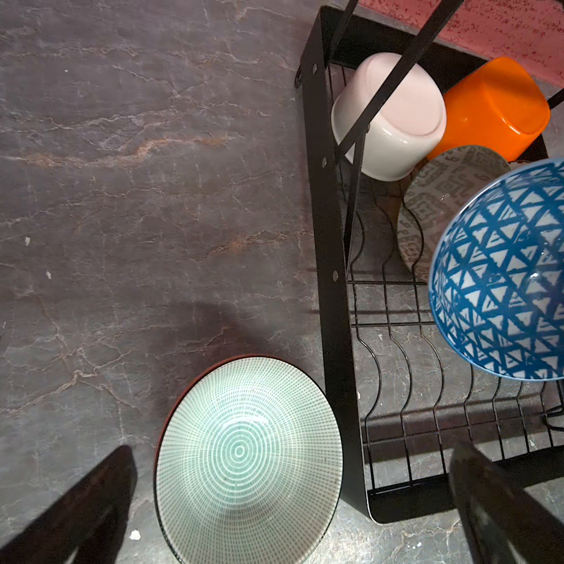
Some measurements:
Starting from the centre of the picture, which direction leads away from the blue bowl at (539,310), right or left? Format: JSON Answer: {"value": "left"}
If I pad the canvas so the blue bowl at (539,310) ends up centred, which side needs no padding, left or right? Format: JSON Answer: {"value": "left"}
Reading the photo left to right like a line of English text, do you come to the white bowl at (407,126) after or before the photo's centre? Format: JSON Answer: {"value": "after"}
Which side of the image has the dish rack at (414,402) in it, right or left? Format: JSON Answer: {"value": "right"}
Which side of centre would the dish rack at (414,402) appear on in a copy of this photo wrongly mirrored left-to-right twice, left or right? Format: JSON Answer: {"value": "right"}
